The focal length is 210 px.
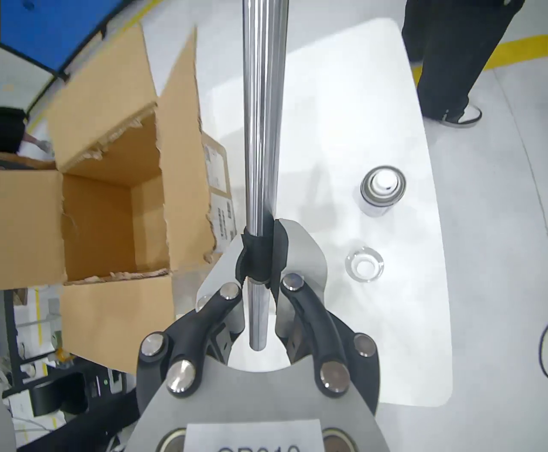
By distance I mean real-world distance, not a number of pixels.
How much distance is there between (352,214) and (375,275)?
96 mm

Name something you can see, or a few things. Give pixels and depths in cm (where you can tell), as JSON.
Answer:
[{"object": "polished steel rod", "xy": [263, 108], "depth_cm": 8.5}, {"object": "clear round cap", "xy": [365, 266]}]

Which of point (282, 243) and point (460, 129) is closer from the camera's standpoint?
point (282, 243)

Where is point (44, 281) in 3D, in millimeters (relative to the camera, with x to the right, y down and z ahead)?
(-416, 103, 355)

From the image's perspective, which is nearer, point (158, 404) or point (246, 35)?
point (158, 404)

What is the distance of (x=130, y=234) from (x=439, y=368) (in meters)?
0.64

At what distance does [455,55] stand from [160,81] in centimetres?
179.6

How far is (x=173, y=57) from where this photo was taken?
4.838ft

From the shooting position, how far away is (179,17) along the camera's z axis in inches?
58.95

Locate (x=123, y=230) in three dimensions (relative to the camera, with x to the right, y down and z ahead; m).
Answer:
(-0.351, 0.013, 0.485)

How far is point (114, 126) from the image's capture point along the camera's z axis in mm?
312

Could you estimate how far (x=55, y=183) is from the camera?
387 millimetres

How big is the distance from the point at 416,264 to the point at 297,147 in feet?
0.84

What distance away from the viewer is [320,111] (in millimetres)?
344

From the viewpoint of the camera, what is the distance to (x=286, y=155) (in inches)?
14.35

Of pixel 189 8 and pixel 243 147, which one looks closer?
pixel 243 147

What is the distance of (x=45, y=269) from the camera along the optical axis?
35.8cm

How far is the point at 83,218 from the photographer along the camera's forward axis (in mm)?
416
